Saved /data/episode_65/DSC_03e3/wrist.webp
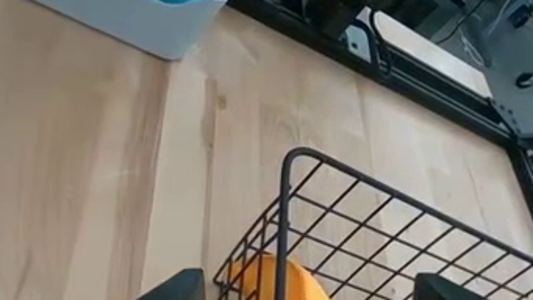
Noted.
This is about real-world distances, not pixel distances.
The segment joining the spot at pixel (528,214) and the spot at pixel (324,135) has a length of 13.8 inches.
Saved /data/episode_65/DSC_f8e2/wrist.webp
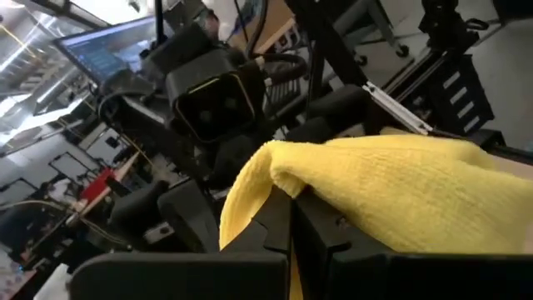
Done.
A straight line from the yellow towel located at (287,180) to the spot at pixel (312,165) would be 0.5 inches long.
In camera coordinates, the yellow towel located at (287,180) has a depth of 3.6 inches.
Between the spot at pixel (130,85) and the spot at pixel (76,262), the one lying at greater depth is the spot at pixel (76,262).
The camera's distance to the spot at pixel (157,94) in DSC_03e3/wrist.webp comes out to 17.0 inches.
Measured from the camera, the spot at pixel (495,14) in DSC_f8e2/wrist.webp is 84.2 inches away.
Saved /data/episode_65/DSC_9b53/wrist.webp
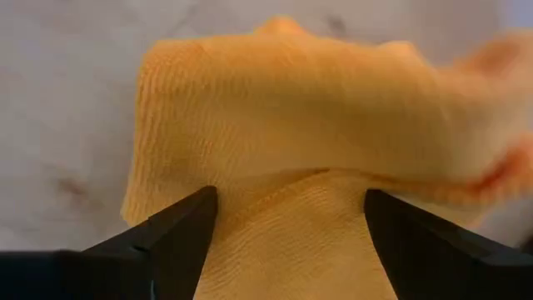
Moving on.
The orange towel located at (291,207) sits 4.4 inches from the camera.
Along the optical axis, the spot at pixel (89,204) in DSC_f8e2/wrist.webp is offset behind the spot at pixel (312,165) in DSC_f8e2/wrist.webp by 151.4 inches.
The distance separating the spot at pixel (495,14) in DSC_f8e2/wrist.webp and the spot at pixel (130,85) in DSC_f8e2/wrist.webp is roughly 112.4 inches.
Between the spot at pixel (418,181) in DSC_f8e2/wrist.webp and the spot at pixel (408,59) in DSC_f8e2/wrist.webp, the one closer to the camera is the spot at pixel (418,181) in DSC_f8e2/wrist.webp.
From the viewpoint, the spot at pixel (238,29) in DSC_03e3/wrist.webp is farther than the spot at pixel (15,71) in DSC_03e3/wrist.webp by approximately 7.4 inches.
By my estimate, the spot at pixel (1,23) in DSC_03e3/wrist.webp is 15.2 inches from the camera.
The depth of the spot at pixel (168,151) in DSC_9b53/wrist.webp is 3.9 inches.
